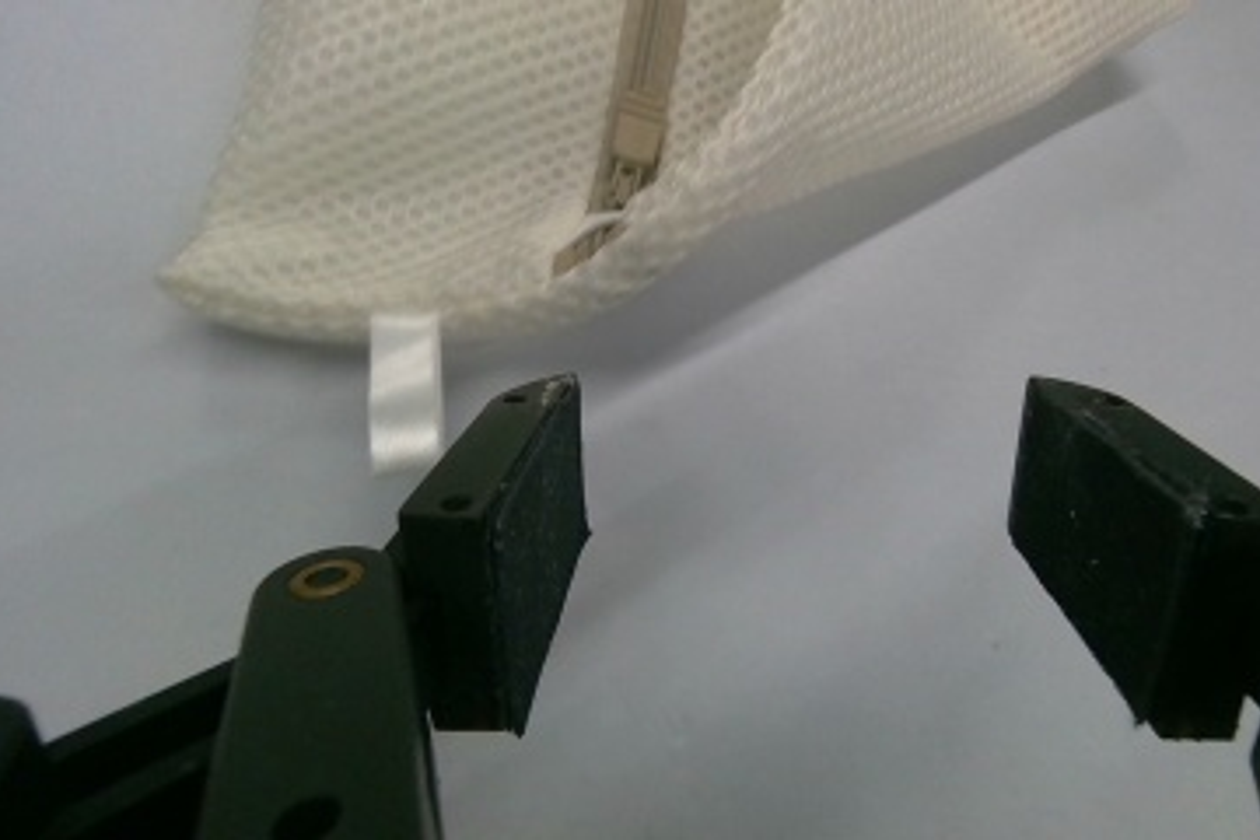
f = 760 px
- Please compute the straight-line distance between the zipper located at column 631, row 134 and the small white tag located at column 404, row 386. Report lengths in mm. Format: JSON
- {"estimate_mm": 78}
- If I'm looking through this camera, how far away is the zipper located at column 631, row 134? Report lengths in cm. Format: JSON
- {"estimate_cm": 17.4}
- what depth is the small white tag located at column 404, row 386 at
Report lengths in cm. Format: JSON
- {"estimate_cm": 14.2}
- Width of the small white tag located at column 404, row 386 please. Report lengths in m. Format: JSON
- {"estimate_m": 0.013}
